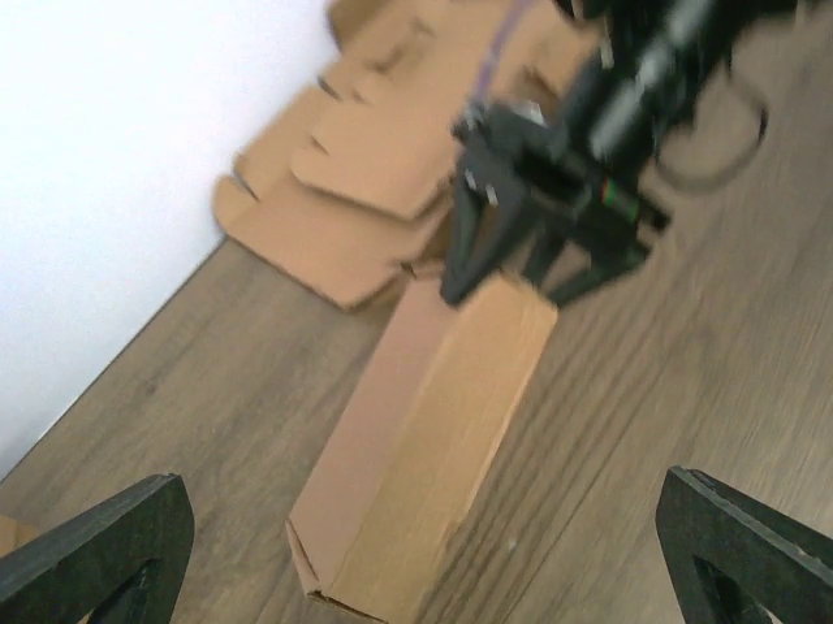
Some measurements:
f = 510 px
(1) Give the distance from the end effector fingertips to the box seen at [397, 475]. I need it in centimetres. Reply in plain English.
Solution: The Euclidean distance from the gripper fingertips to the box seen at [397, 475] is 16.1 centimetres.
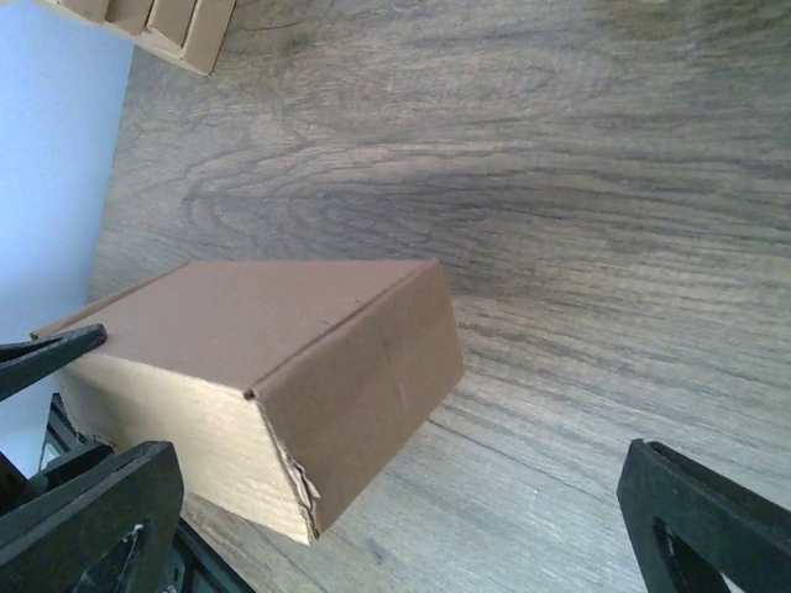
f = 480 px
(2) Give the distance from the end effector fingertips to the box seen at [287, 376]. I need it in centimetres. Reply in plain English.
Solution: The Euclidean distance from the gripper fingertips to the box seen at [287, 376] is 4.6 centimetres.
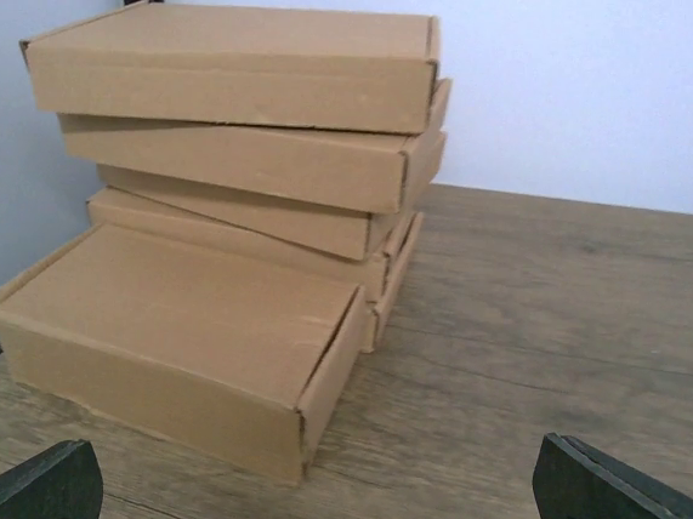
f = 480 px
(3) Give the distance from the end effector fingertips to the paper box seen at [364, 172]. I need it in centimetres. Reply in plain English.
Solution: The Euclidean distance from the gripper fingertips to the paper box seen at [364, 172] is 15.7 centimetres.
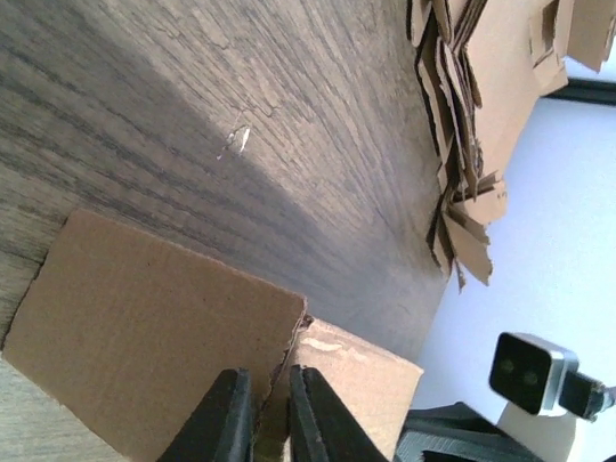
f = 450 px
(4) Give the distance from the end effector fingertips to the paper box seen at [129, 323]. I need it in centimetres. Reply in plain English.
Solution: The Euclidean distance from the gripper fingertips to the paper box seen at [129, 323] is 4.4 centimetres.
